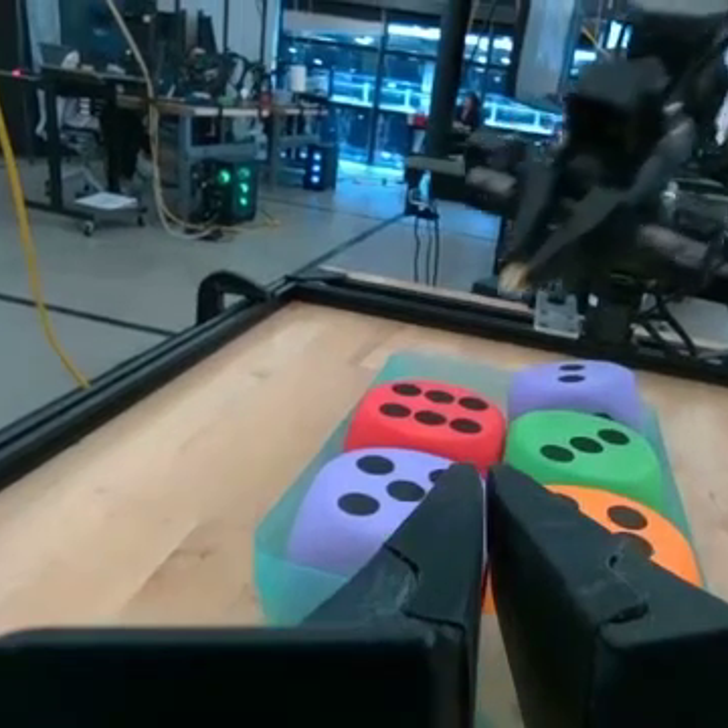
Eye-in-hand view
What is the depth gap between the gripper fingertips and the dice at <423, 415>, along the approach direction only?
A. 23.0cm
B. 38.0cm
A. 23.0cm

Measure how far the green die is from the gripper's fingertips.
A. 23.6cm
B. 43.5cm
A. 23.6cm

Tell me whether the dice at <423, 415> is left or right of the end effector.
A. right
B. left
B. left

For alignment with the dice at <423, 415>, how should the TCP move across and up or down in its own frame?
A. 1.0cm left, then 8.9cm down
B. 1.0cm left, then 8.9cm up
A. 1.0cm left, then 8.9cm down

